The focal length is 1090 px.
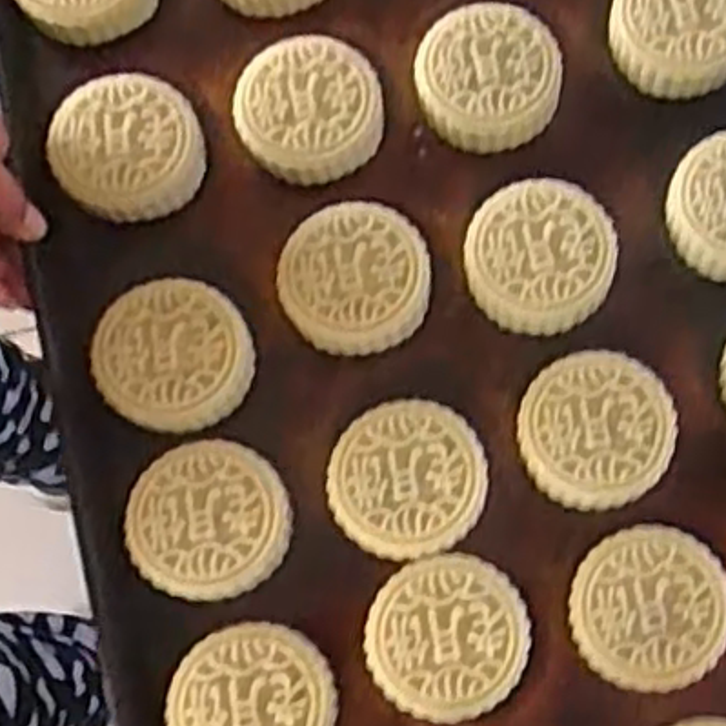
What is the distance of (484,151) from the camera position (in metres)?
0.556

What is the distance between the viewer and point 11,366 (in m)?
0.996

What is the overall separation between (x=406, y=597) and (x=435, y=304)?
0.487 feet

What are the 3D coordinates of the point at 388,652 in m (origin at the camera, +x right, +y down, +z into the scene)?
(0.011, 0.129, 0.481)

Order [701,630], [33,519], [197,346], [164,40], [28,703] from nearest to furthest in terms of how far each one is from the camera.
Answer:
1. [701,630]
2. [197,346]
3. [164,40]
4. [28,703]
5. [33,519]

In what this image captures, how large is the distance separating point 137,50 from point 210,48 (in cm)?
3.7

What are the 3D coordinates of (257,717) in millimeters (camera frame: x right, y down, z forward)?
(-46, 155, 478)

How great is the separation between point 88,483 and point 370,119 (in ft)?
0.731

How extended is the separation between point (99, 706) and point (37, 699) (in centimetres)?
15.2

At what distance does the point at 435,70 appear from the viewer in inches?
21.93

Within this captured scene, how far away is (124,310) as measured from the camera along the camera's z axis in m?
0.537

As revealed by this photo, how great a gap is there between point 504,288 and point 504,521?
0.363 ft

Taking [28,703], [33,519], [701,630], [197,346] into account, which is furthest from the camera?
[33,519]

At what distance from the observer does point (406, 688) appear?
1.561 ft

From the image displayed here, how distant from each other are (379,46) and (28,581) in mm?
725

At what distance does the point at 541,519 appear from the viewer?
50.8cm

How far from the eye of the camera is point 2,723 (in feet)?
2.841

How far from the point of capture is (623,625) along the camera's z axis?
1.539ft

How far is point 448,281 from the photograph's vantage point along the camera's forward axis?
0.556 metres

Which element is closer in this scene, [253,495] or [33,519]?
[253,495]

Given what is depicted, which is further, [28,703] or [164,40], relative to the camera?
[28,703]

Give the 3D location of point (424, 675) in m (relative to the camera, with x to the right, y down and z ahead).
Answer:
(0.027, 0.138, 0.475)
